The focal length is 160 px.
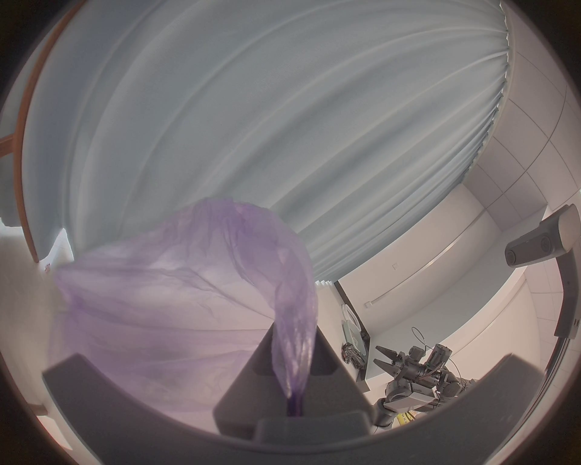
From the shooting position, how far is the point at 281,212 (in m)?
0.52

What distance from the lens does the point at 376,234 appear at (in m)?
1.25

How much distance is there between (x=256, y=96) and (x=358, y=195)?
55.0 centimetres

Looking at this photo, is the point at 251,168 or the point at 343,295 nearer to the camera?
the point at 251,168

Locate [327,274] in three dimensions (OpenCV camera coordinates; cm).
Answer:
(39.6, 44.8, 163.0)

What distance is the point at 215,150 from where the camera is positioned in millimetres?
225

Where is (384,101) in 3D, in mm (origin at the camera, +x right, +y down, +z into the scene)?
(234, -327, 279)

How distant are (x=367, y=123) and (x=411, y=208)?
1223 millimetres

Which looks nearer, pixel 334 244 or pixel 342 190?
pixel 342 190

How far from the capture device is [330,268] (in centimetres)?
144.5

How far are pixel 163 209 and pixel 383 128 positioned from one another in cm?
63.9

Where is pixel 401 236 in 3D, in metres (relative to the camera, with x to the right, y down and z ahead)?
(1.578, 0.050, 1.943)

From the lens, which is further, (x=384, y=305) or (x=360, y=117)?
(x=384, y=305)

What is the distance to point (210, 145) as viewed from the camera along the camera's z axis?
0.730 feet

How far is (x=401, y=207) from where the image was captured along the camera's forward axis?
1.00 m

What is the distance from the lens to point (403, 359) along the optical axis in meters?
0.30

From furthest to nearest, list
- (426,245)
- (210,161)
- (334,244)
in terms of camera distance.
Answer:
(426,245) > (334,244) > (210,161)

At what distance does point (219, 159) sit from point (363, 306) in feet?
7.94

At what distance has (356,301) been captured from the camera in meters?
2.05

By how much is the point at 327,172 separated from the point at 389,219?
892 millimetres

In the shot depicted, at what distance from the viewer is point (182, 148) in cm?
21.8

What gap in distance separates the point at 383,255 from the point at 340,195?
6.334 ft

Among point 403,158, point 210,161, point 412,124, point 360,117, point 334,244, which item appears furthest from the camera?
point 334,244
